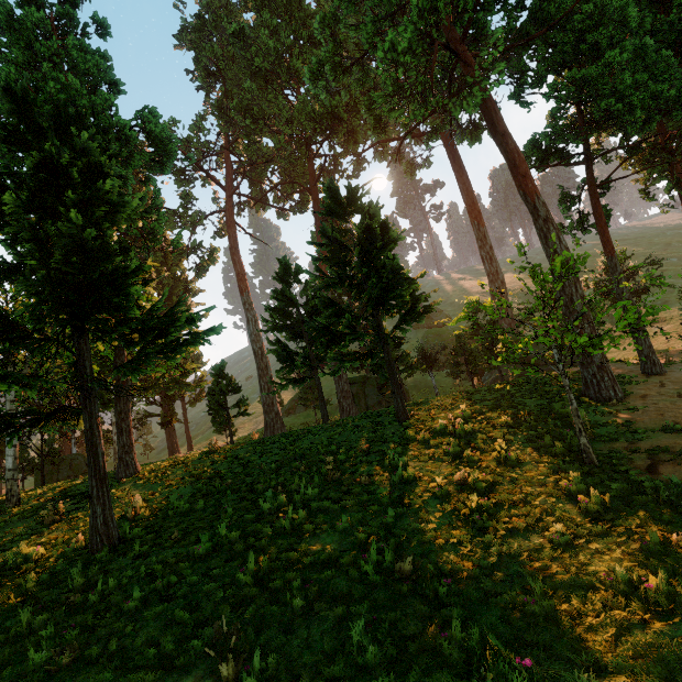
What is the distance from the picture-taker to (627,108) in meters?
17.8

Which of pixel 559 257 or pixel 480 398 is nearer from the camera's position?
pixel 559 257

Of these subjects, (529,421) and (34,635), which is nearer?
(34,635)

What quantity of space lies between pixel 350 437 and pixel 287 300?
11.2m

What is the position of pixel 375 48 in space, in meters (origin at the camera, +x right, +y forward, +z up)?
(1.91, 19.37, 16.08)

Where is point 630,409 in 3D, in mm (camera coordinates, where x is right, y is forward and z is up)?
(9739, 11798, -2309)

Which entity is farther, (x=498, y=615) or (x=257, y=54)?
(x=257, y=54)

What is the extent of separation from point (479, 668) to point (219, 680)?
132 inches

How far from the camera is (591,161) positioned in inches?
747

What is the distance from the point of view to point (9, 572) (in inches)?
359

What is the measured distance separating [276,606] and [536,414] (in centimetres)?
1065

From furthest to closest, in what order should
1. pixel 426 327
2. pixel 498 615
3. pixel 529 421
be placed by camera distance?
1. pixel 426 327
2. pixel 529 421
3. pixel 498 615

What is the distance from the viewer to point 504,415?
13005 mm

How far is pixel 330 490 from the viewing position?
31.9ft

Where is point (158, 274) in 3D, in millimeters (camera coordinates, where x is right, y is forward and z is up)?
(-22015, 42630, 8050)

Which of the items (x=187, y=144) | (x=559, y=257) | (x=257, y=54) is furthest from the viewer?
(x=187, y=144)

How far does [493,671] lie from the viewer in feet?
12.6

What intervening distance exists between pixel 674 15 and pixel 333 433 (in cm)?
2674

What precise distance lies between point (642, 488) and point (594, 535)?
6.74ft

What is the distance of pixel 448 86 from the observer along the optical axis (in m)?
18.8

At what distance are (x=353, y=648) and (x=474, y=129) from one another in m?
35.8

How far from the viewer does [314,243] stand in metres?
15.4

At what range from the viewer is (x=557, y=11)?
17403mm
